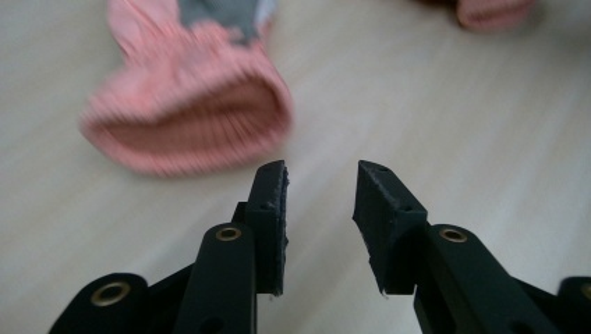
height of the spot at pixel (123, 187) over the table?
0 mm
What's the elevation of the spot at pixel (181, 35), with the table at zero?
39 mm
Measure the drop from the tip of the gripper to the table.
50 mm
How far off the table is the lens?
152 mm
